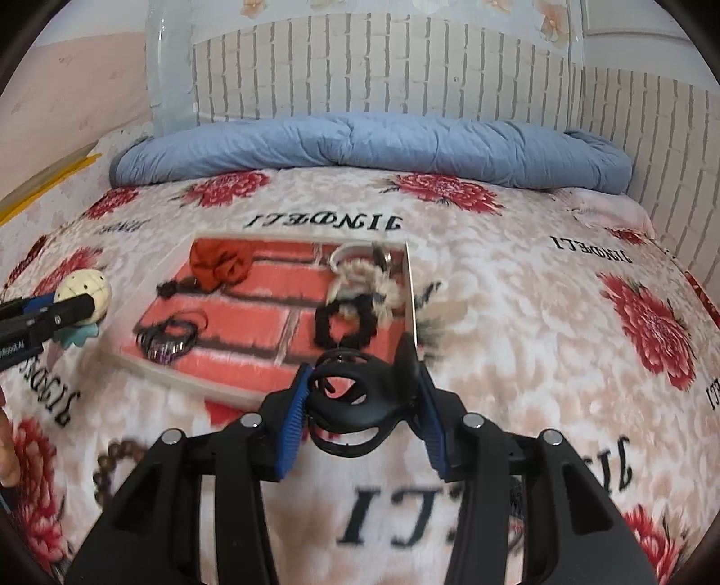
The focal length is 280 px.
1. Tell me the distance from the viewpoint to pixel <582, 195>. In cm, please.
58.8cm
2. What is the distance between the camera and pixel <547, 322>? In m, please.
0.286m
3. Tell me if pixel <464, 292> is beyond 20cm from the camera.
yes
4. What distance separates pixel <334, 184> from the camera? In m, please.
0.624m
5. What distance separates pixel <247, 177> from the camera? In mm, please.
675mm
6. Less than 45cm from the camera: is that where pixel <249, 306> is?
yes
